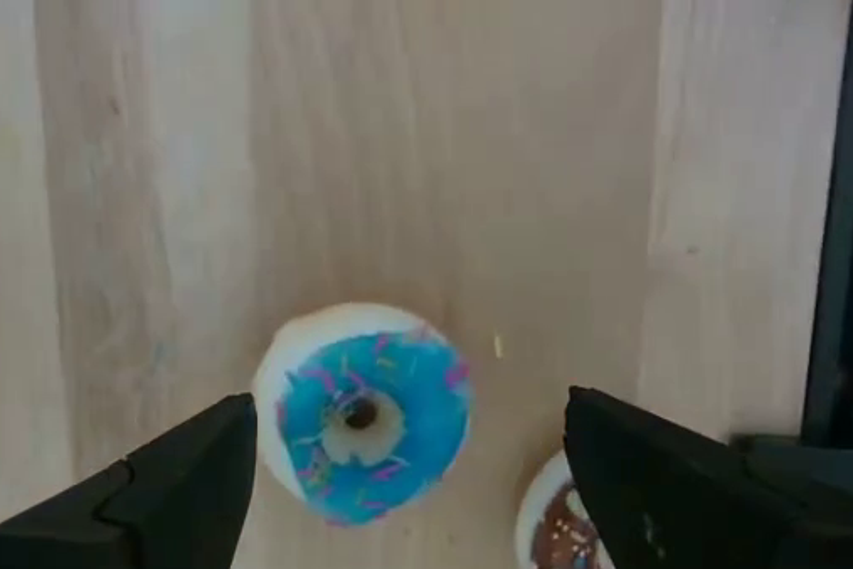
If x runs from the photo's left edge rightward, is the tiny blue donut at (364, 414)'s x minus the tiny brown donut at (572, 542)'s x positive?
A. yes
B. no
B
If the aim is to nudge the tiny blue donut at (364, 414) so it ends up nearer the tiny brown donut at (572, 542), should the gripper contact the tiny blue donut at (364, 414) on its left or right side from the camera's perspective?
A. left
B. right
A
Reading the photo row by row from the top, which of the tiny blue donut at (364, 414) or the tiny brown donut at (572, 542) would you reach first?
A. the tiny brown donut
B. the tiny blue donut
B
